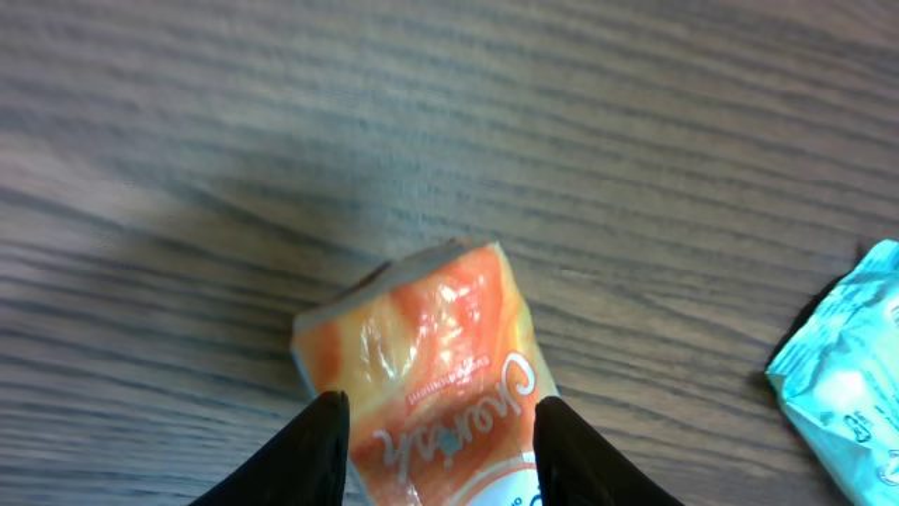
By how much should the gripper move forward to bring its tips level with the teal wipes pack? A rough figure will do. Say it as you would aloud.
Five centimetres.
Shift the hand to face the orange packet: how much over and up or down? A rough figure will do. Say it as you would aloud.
Right zero centimetres, then down one centimetre.
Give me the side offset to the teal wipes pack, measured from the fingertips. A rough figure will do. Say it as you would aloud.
Right thirteen centimetres.
